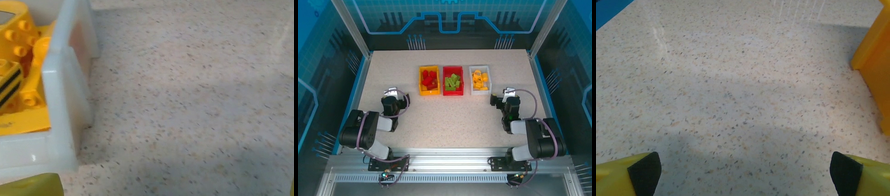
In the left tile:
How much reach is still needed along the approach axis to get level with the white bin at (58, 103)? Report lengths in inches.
2.1 in

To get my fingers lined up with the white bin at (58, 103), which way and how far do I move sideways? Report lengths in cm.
Left: 6.9 cm

